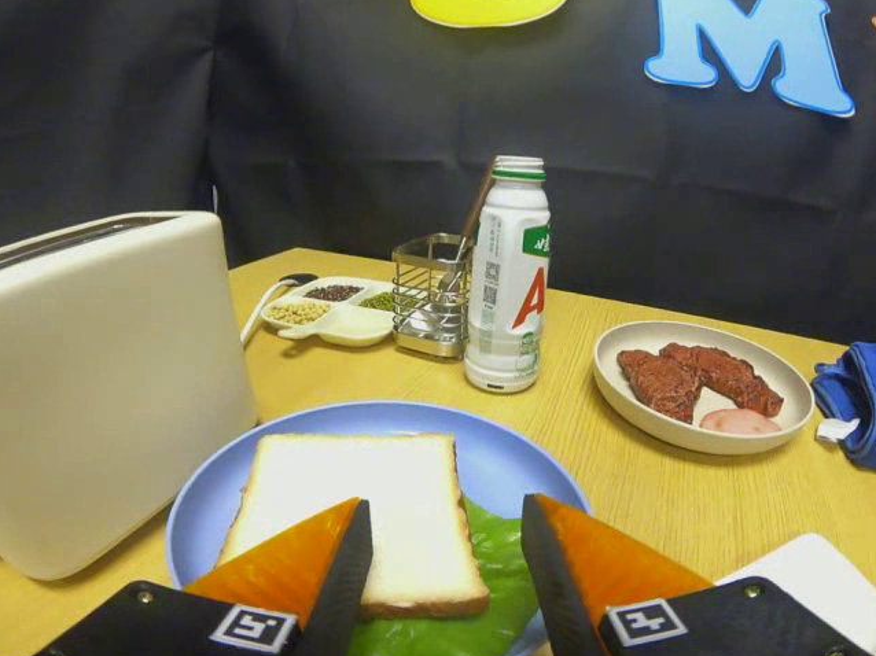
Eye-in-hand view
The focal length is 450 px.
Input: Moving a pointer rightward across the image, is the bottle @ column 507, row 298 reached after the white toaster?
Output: Yes
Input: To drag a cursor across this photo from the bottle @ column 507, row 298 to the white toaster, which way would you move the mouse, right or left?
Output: Left
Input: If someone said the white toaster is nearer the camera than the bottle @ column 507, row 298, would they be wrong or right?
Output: Right
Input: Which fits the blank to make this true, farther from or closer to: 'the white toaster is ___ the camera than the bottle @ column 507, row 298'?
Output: Closer to
